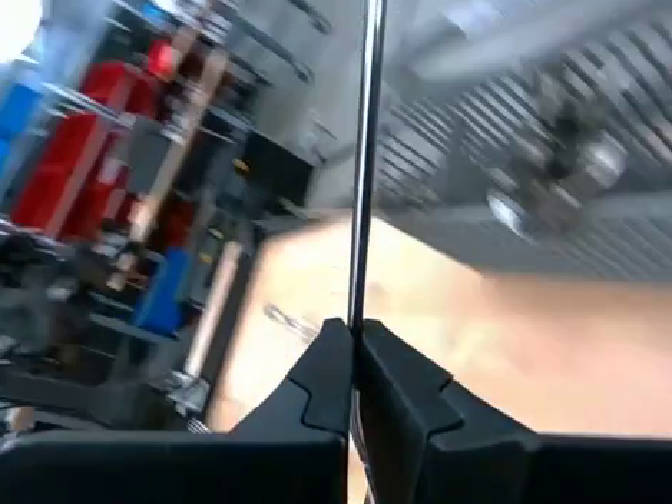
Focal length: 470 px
In the comparison between pixel (622,341) and pixel (324,27), the closer to the camera is pixel (622,341).
In this image, pixel (185,407) is behind pixel (304,305) by roughly 4.7 in.
In the comparison between pixel (330,96) and pixel (434,234), the closer to the camera is pixel (434,234).
